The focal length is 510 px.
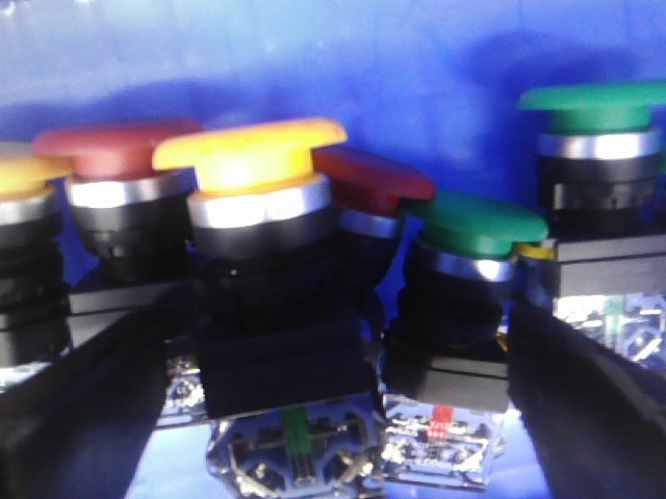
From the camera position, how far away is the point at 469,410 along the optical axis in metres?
0.135

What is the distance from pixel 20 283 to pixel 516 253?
4.97 inches

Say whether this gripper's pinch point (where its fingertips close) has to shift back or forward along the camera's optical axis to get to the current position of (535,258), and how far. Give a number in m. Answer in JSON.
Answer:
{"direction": "forward", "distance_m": 0.025}

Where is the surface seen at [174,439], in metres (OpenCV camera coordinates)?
(-0.050, 0.066, 0.161)

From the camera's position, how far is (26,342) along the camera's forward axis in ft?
0.402

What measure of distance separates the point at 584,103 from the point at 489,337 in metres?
0.062

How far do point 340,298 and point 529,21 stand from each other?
9.9 centimetres

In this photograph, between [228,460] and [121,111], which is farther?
[121,111]

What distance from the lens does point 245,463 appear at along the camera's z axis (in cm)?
10.4

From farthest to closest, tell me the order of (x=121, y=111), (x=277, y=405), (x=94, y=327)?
(x=121, y=111)
(x=94, y=327)
(x=277, y=405)

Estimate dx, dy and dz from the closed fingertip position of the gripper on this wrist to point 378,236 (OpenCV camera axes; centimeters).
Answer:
(1.1, -3.1, 1.0)

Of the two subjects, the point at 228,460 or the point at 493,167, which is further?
the point at 493,167

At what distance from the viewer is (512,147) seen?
0.515 ft

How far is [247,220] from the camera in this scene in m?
0.095

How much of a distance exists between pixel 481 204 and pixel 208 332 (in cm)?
7.4

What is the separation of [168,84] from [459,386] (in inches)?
4.47

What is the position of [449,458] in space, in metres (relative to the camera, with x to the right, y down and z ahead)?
(0.031, 0.062, 0.140)

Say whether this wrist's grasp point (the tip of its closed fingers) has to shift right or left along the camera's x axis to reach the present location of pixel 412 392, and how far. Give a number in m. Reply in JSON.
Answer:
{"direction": "right", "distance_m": 0.021}

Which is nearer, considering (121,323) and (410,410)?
(121,323)

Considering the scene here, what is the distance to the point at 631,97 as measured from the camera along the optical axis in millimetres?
121

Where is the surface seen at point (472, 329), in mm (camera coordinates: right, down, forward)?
(35, 25, 131)

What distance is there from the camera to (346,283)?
0.413ft

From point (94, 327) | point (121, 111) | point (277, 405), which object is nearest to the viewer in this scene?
point (277, 405)

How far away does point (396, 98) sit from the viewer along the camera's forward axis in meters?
0.151

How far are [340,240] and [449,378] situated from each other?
0.045 m

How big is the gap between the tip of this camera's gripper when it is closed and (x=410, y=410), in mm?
33

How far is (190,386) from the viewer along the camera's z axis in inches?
4.83
